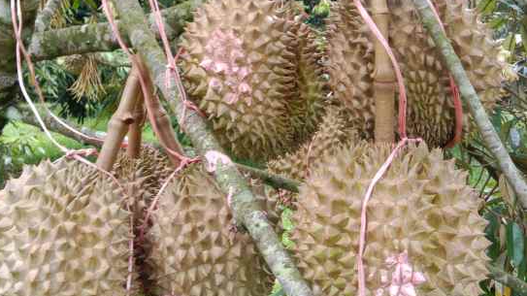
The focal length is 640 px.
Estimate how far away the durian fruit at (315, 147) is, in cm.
137.3
